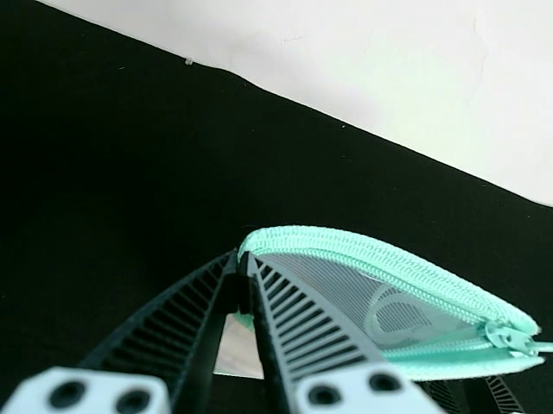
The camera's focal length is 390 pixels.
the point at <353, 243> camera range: 6.1 in.
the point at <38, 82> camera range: 9.2 in.
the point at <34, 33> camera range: 9.4 in.
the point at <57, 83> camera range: 9.3 in.
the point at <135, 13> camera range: 9.6 in.
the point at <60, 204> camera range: 8.8 in.
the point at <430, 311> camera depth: 6.2 in.
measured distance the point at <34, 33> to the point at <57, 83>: 1.4 in.
